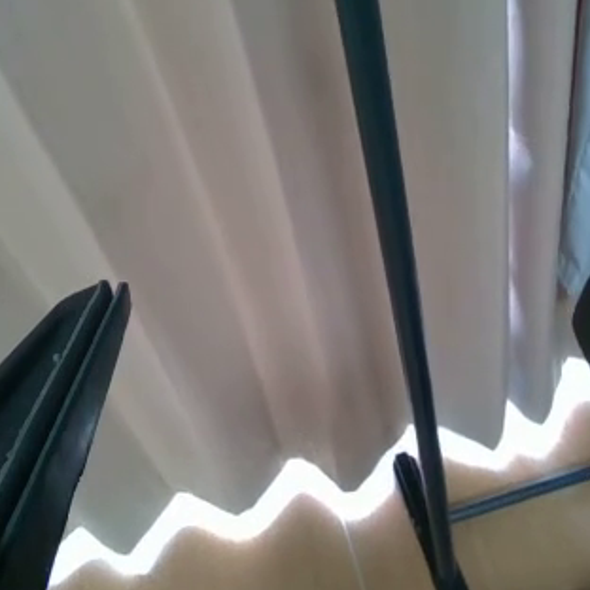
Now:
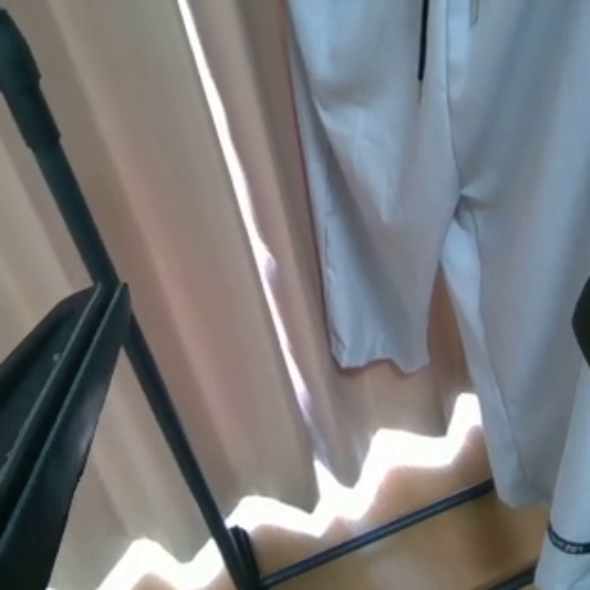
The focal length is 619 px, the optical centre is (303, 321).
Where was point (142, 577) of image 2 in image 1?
[296, 497]
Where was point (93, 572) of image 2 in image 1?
[248, 490]
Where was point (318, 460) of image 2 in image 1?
[513, 391]
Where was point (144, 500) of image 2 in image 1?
[309, 419]
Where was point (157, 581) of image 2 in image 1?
[314, 503]
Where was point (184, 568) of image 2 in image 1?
[346, 495]
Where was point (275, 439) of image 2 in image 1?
[474, 369]
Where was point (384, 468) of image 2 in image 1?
[573, 404]
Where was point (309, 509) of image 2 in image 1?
[489, 443]
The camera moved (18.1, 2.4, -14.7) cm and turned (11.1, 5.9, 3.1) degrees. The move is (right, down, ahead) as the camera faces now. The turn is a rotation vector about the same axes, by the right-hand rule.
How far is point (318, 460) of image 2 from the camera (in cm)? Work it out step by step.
Match in image 1: (513, 391)
Lens distortion: small
Corrected for the turn = (513, 391) rotated by (-11.1, -5.9, -3.1) degrees = (457, 503)
Shift in x = 457 - 318 = 139 px
Pixels from centre = 457 - 303 = 154 px
Depth = (focal length * move right - pixels from centre * move ahead) / shift = (619 * 18.1 - 154 * (-14.7)) / 139 = (11203.9 - (-2263.8)) / 139 = 13467.7 / 139 = 96.9 cm
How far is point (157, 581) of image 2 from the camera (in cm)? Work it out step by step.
Match in image 1: (314, 503)
Lens distortion: small
Corrected for the turn = (314, 503) rotated by (-11.1, -5.9, -3.1) degrees = (262, 645)
Shift in x = 262 - 157 = 105 px
Pixels from centre = 262 - 303 = -41 px
Depth = (focal length * move right - pixels from centre * move ahead) / shift = (619 * 18.1 - (-41) * (-14.7)) / 105 = (11203.9 - 602.7) / 105 = 10601.2 / 105 = 101.0 cm
